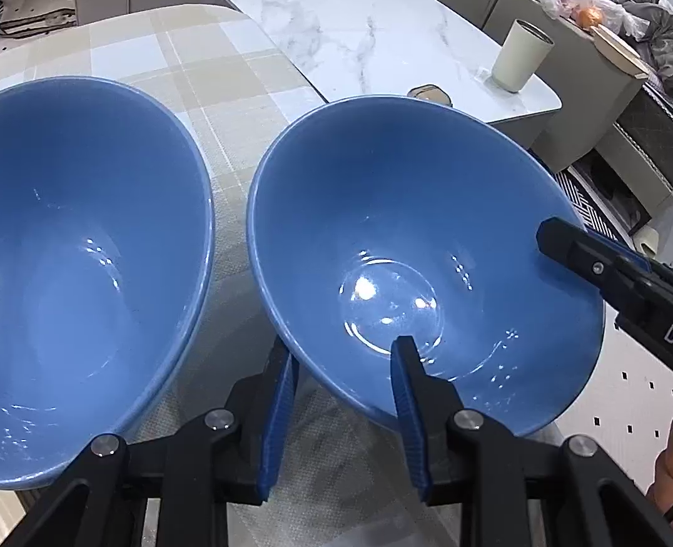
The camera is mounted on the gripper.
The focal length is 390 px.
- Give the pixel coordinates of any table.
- (179, 47)
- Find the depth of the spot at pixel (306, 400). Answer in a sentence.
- The camera is 21.6 centimetres from the spot at pixel (306, 400).
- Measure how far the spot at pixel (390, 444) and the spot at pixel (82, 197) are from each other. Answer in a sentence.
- The distance is about 23.4 centimetres.
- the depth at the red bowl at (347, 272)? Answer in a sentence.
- I'd need a view that shows the red bowl, and this one doesn't.
